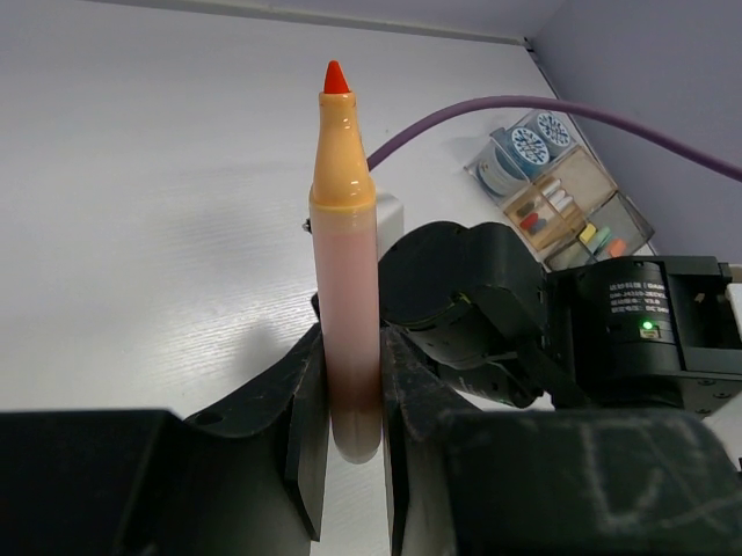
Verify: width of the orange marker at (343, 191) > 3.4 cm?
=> no
